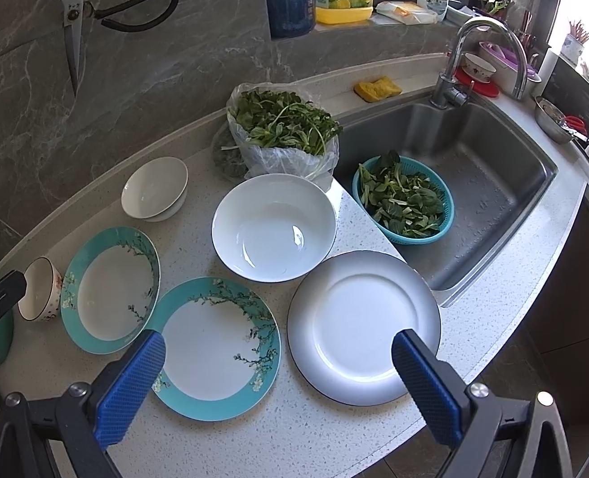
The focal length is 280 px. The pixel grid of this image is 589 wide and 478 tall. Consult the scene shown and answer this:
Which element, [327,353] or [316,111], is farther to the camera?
[316,111]

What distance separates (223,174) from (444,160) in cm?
69.6

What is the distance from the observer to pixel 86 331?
312 mm

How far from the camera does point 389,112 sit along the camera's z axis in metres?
0.582

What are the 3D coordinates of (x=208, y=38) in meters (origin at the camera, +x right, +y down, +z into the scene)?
(-0.125, -0.311, 0.325)

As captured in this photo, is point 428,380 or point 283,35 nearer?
point 428,380

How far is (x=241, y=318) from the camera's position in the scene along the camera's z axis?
0.323 metres

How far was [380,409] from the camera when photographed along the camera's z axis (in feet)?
0.886

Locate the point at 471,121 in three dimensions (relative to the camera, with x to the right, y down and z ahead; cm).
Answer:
(56.5, -37.6, 68.5)

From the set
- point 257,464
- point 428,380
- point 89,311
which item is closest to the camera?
point 428,380

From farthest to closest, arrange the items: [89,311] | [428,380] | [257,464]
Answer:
[89,311] > [257,464] > [428,380]

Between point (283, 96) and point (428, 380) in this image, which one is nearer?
point (428, 380)

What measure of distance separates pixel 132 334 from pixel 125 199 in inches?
8.09

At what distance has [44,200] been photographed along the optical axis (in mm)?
334

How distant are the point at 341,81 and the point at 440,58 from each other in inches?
16.59

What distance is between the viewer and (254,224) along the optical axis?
382 mm

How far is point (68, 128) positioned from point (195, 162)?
0.788 feet

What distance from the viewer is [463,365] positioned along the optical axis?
0.287 metres

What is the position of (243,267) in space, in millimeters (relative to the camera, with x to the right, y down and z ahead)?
(-63, 36, 337)

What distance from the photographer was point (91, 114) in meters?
0.300

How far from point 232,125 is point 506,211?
79.0 cm

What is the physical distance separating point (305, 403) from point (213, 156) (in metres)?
0.384

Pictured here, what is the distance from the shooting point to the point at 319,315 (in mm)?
322
